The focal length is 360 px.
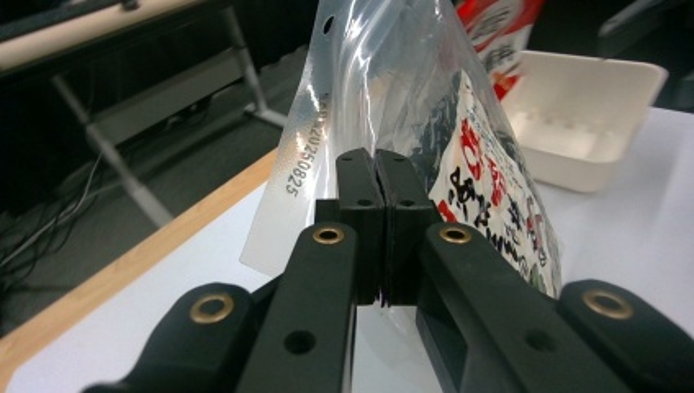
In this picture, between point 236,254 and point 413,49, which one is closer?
point 413,49

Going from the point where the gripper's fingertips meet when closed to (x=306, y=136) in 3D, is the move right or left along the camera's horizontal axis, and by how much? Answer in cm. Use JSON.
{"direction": "left", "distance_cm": 2.3}

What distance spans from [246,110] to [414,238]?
6.938 feet

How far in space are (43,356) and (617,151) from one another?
0.61 m

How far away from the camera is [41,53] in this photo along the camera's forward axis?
2.951 feet

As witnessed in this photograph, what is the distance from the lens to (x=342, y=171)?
0.10 metres

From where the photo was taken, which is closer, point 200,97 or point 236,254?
point 236,254

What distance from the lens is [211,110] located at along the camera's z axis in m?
2.17

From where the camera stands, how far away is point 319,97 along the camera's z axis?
163mm

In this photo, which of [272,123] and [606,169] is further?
[272,123]

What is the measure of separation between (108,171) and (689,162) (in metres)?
2.14

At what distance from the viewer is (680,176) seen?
15.28 inches

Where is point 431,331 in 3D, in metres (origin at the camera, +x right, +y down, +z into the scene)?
(0.019, 0.030, 0.080)

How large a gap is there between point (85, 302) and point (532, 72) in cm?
61.0

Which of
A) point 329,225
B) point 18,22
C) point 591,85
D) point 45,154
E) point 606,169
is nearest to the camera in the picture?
point 329,225

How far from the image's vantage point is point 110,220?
1.55 m

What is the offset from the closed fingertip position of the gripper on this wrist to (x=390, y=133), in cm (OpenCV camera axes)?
(1.2, -2.0, 3.3)

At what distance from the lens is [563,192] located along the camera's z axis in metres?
0.40

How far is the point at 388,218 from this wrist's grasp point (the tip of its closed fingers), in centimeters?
2.4

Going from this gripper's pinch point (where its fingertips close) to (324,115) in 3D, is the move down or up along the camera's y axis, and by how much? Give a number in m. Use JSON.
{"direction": "up", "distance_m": 0.032}

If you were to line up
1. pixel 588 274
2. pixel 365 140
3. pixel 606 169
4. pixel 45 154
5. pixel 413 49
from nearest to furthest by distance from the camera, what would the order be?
pixel 365 140 → pixel 413 49 → pixel 588 274 → pixel 606 169 → pixel 45 154

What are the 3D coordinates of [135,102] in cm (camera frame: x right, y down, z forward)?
(-91.3, -40.7, 151.9)

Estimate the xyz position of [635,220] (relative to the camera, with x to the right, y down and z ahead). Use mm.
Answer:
(291, 24, 355)

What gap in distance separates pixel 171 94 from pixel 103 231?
0.67 meters

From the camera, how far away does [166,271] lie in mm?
396

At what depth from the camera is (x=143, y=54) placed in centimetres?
167.1

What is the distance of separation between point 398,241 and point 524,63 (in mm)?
473
